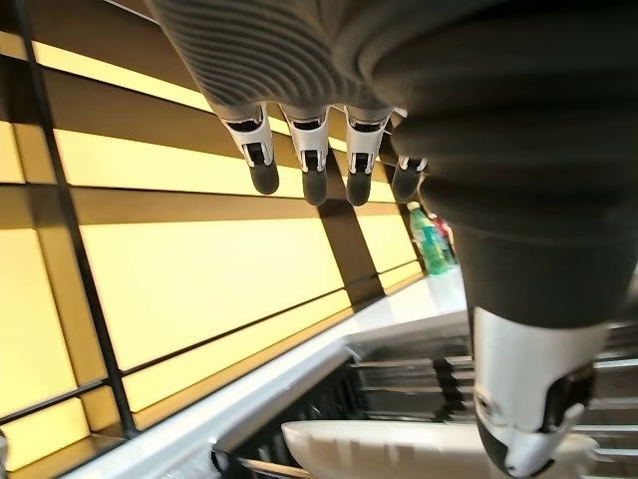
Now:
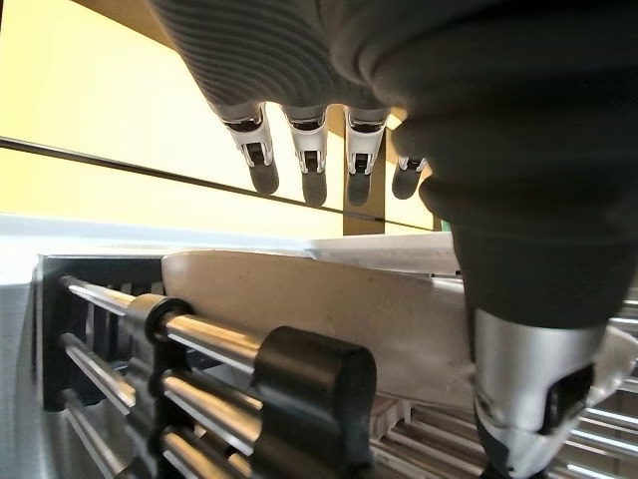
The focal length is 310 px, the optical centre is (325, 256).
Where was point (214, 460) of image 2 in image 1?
out of view
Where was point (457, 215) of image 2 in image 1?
on the gripper
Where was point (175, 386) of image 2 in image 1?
out of view
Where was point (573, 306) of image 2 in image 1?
on the gripper
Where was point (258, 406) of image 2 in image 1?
out of view
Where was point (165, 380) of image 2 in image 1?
out of view
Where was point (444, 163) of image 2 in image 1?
on the gripper
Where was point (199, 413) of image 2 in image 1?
out of view
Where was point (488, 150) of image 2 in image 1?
on the gripper
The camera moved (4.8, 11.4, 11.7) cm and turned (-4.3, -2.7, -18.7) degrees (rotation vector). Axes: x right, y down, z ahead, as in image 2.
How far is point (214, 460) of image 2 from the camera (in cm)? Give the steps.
Match in image 1: out of view, so can't triangulate
Depth by eye ~ 8.9 cm
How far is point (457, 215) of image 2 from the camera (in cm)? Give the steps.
Match in image 1: it moves with the camera, so can't triangulate
Depth by eye ~ 6.4 cm
